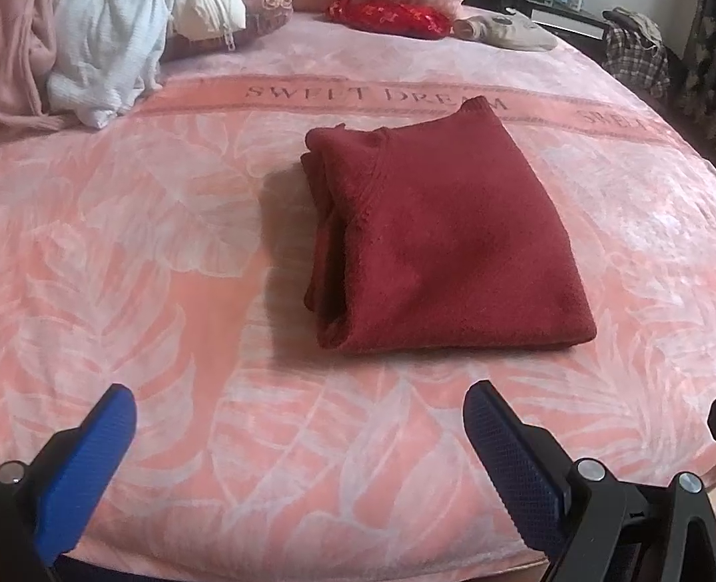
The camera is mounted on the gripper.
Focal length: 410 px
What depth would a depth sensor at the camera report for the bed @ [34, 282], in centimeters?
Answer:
31.2 cm
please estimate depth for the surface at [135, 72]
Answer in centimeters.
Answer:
48.8 cm
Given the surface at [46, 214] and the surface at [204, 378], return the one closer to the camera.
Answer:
the surface at [204, 378]
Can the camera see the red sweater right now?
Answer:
yes
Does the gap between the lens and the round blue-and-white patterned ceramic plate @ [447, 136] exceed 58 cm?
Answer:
not in frame
